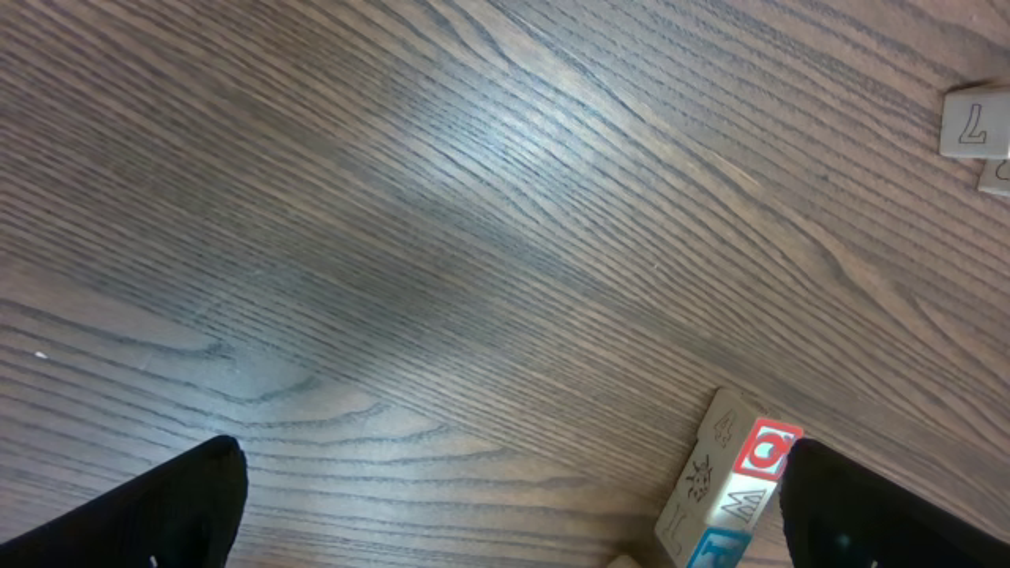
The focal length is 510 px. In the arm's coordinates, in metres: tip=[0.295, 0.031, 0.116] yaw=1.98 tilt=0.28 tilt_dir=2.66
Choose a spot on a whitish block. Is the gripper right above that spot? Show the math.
Whitish block: pixel (976, 108)
Spot straight below the gripper: (438, 283)
Gap right in the picture ≈ 0.241 m
Gap up in the picture ≈ 0.074 m
Picture right, in the arm's axes = (cos(yaw), sin(yaw)) = (cos(1.98), sin(1.98)) = (-0.398, 0.917)
Picture up, in the arm's axes = (-sin(yaw), cos(yaw)) = (-0.917, -0.398)
Move = gap right * picture right + gap up * picture up = 0.241 * (-0.398, 0.917) + 0.074 * (-0.917, -0.398) = (-0.164, 0.192) m
Target = tip + move = (0.295, 0.031) + (-0.164, 0.192) = (0.131, 0.223) m
Distance to move = sqrt((-0.164)^2 + 0.192^2) = 0.253 m
Lined up (within 0.02 m)? 0.253 >= 0.02, so no
